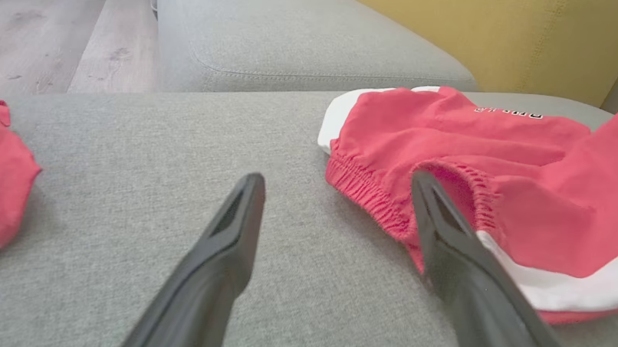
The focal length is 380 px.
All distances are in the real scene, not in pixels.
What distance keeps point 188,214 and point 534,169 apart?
23.1cm

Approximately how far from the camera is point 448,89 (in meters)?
0.34

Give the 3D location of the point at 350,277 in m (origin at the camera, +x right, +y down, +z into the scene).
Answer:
(0.021, 0.052, 0.188)

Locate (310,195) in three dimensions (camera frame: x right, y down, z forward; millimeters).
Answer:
(2, 14, 234)

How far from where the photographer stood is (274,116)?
32.9cm

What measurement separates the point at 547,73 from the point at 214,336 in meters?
0.81

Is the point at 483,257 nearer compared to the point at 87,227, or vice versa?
the point at 483,257

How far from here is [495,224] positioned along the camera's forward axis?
0.17m

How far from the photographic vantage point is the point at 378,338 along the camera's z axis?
0.17m

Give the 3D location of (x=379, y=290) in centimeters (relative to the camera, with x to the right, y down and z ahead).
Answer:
(3.4, 5.7, 18.4)

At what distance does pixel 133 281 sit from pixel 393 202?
0.13m

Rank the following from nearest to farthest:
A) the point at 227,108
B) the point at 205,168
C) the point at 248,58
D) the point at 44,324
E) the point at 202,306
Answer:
the point at 202,306 → the point at 44,324 → the point at 205,168 → the point at 227,108 → the point at 248,58

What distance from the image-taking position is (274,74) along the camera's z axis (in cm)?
54.4

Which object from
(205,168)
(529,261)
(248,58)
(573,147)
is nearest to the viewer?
(529,261)

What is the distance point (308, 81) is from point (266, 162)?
33.1cm

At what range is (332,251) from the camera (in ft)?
0.66

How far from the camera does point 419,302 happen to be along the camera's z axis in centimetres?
18.2

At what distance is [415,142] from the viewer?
0.23 metres

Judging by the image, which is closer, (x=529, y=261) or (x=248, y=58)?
(x=529, y=261)

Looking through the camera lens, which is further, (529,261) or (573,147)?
(573,147)

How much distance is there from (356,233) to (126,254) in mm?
117

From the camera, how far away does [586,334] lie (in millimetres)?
181

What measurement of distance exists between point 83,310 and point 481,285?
15.6cm
